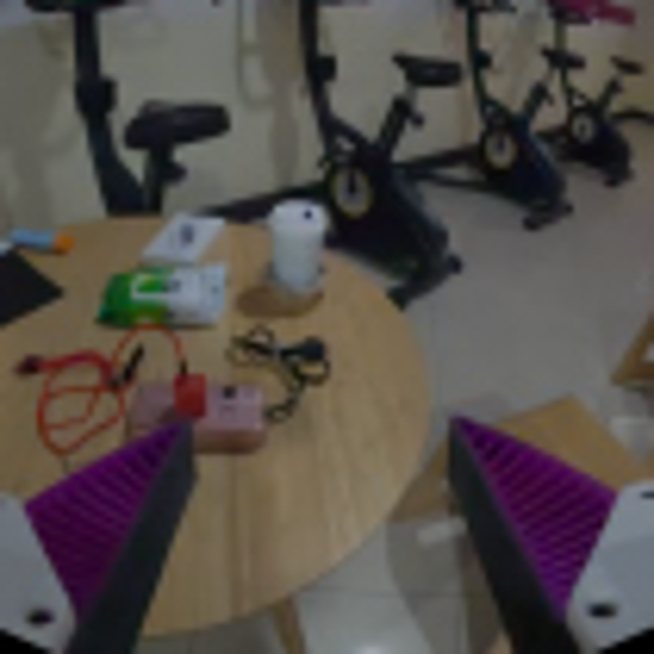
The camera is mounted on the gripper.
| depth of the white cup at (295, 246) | 33 inches |
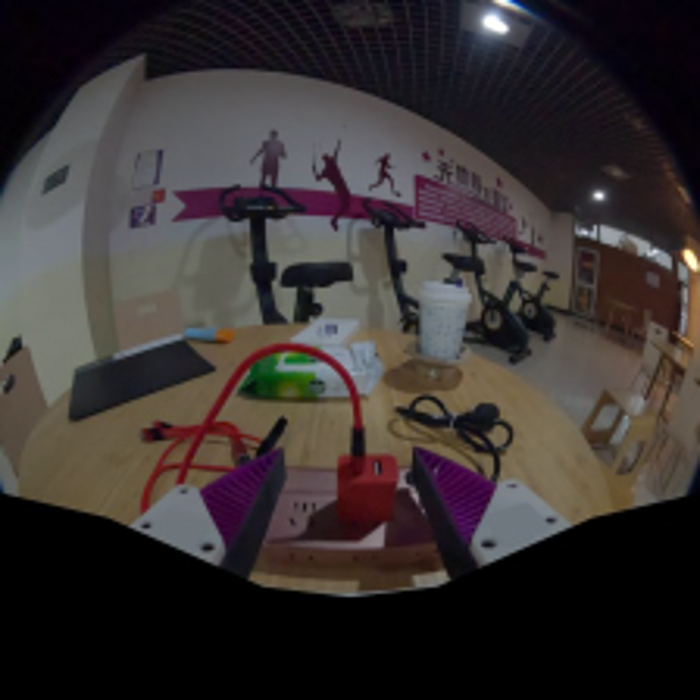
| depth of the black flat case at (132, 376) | 15 inches |
